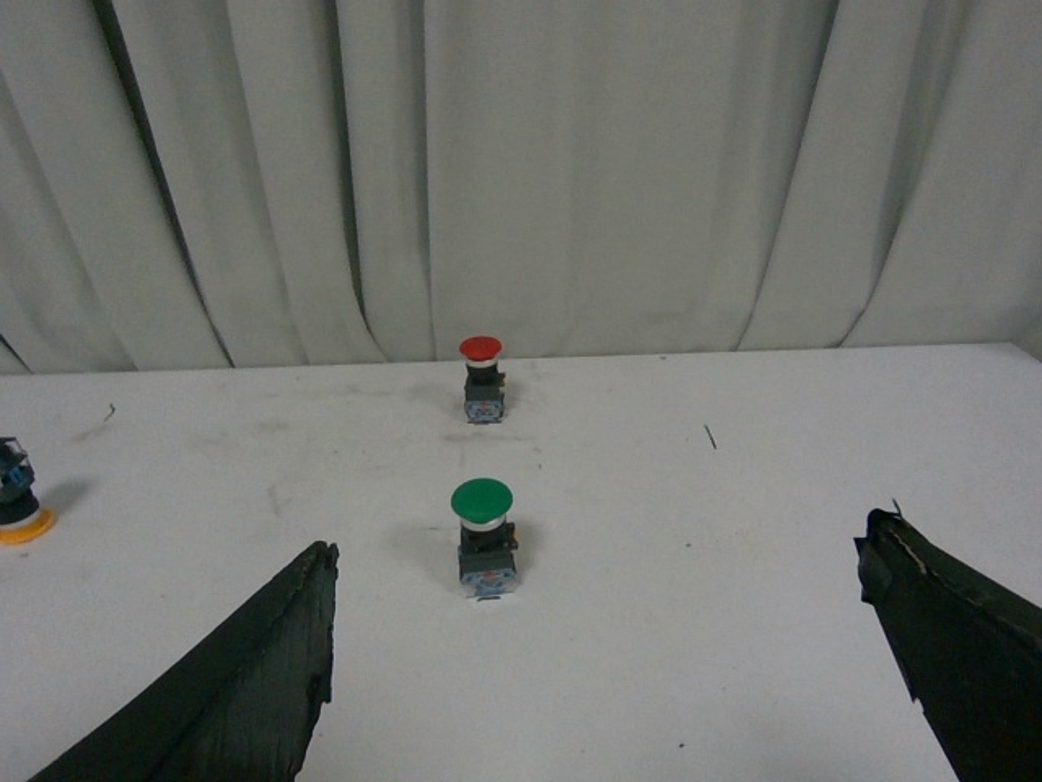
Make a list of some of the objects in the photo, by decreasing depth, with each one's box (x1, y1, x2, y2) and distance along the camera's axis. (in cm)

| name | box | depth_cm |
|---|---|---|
| red push button | [459, 336, 501, 362] | 58.1 |
| green push button | [451, 477, 513, 528] | 40.4 |

